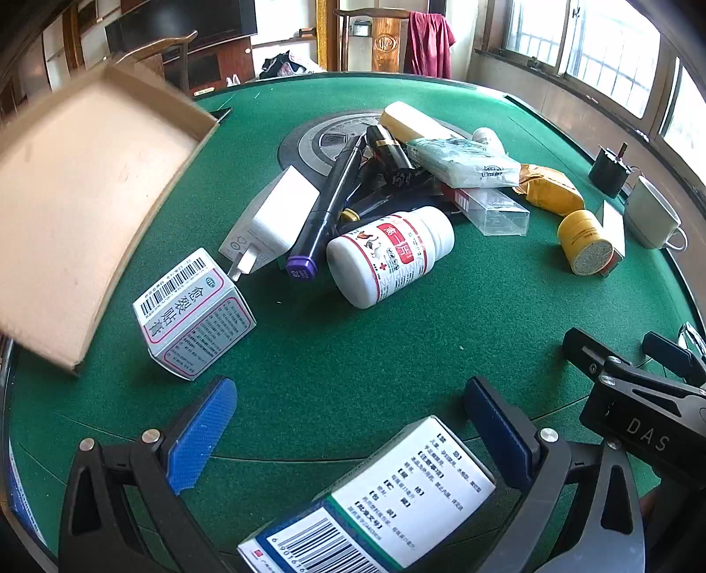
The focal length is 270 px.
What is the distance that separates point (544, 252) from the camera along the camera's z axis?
0.523 feet

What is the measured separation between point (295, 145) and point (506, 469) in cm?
28.4

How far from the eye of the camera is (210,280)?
0.099 metres

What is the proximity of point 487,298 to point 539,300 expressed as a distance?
0.039 m

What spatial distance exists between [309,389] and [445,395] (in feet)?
0.195

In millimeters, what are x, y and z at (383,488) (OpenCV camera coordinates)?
(9, 55, 64)

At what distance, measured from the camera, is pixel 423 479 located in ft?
0.212

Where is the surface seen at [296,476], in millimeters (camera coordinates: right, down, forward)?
(-22, 72, 91)

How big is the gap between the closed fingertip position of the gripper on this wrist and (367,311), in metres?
0.029

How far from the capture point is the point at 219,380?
0.098 metres

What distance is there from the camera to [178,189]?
0.202 m

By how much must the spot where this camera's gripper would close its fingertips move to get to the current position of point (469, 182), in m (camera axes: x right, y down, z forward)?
(0.067, -0.100, 0.003)

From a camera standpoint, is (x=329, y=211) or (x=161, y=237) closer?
(x=329, y=211)

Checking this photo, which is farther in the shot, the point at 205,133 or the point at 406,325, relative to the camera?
the point at 205,133

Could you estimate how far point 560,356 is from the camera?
11.7 cm

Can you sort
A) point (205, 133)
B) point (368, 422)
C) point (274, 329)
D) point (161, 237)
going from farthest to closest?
1. point (205, 133)
2. point (161, 237)
3. point (274, 329)
4. point (368, 422)

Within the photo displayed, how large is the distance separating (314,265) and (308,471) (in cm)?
8.7

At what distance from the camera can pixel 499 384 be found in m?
0.111

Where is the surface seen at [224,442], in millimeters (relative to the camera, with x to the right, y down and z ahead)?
(-55, 63, 97)

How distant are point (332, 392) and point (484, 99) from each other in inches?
24.40

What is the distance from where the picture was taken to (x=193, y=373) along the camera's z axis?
0.108m

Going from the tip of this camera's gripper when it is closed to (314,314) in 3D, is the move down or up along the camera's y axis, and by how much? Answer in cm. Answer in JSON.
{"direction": "up", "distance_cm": 2.7}

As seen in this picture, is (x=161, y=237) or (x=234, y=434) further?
(x=161, y=237)

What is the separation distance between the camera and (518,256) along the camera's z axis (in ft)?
0.511

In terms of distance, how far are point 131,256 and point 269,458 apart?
0.576 ft

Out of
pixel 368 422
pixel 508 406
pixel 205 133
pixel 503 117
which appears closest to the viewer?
pixel 508 406

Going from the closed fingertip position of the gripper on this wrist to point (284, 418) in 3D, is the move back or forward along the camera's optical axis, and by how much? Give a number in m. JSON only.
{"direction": "back", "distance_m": 0.026}
